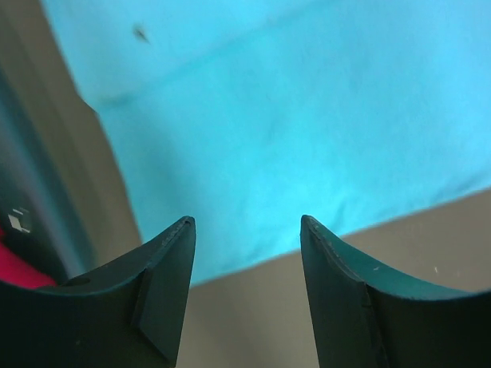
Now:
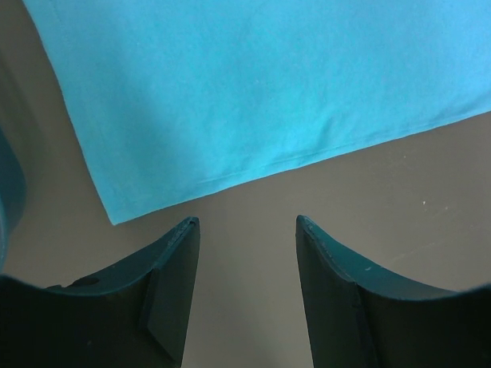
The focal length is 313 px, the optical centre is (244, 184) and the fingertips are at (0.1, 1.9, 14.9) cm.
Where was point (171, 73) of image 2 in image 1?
[211, 170]
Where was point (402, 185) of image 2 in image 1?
[413, 255]
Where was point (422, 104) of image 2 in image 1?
[422, 186]
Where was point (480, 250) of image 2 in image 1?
out of view
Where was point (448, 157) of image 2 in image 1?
[452, 229]
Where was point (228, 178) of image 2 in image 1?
[259, 253]
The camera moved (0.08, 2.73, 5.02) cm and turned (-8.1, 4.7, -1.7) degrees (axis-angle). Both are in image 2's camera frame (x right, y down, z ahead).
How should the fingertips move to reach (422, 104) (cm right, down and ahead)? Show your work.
Same point in image 1: (422, 186)
Lens distortion: small
Corrected for the turn = (422, 186) rotated by (8.1, -4.7, 1.7) degrees = (391, 147)
Disparity in y = 147 − 104 = 43 px
Pixels from centre = 147 − 184 = -37 px
Depth = (focal length × move down − pixels from centre × move ahead) ÷ disparity = (313 × 2.73 − (-37) × 5.02) ÷ 43 = (854.49 − (-185.74)) ÷ 43 = 1040.23 ÷ 43 = 24.2 cm
Right of the camera ≈ 14.0 cm
Down from the camera ≈ -6.2 cm
Offset = (right, down, depth) − fingertips = (14.0, -6.2, 24.2) − (0.1, 1.9, 14.9) = (13.9, -8.1, 9.3) cm
Between the fingers? no
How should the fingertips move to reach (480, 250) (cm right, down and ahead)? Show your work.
Same point in image 1: out of view, so can't triangulate
Estimated depth ≈ 27.5 cm
Right of the camera ≈ 21.0 cm
Down from the camera ≈ 5.9 cm
Offset = (right, down, depth) − fingertips = (21.0, 5.9, 27.5) − (0.1, 1.9, 14.9) = (20.9, 4.0, 12.6) cm
Between the fingers? no
